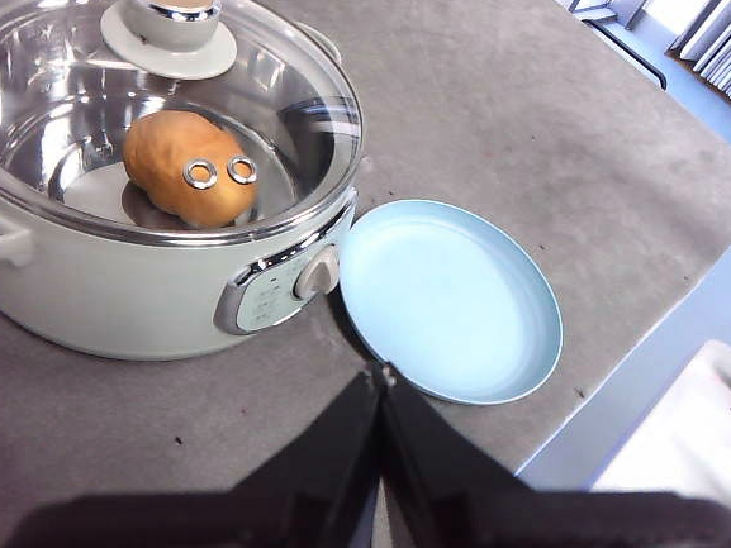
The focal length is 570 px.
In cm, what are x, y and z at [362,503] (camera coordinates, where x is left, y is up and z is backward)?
(0.0, -4.1, -10.3)

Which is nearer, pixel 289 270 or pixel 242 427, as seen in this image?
pixel 289 270

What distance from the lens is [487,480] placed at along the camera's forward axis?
0.267 ft

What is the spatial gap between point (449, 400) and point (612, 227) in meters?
0.34

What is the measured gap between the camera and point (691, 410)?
545mm

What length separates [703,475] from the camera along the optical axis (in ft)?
1.64

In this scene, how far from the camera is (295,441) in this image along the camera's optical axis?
0.09 m

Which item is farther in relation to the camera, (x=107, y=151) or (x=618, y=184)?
(x=618, y=184)

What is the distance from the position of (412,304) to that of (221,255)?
0.21 m

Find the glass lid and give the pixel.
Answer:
(169, 18)

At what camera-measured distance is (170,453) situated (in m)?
0.35

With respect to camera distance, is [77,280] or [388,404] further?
[77,280]

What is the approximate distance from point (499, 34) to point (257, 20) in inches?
20.62

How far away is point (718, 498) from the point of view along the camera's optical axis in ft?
1.60

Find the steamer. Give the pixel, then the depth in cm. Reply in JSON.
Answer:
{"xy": [118, 292], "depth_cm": 29.8}

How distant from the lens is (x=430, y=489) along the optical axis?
0.259 feet

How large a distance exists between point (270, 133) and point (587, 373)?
0.33m

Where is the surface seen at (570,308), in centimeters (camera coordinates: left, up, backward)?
(-19.2, -3.2, -53.7)

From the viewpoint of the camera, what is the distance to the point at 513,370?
1.507 feet
